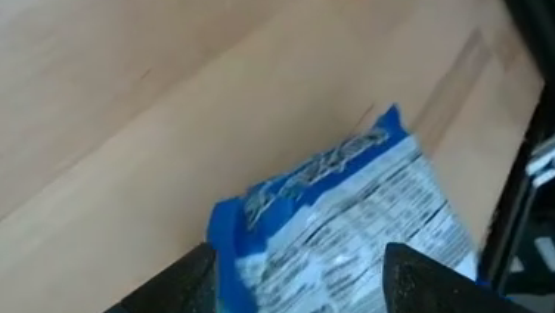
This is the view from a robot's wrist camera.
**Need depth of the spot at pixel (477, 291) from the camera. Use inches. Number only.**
3.1

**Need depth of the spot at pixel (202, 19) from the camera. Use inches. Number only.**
7.7

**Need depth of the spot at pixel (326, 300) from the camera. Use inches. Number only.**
6.0

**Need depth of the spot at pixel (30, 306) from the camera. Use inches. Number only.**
5.1

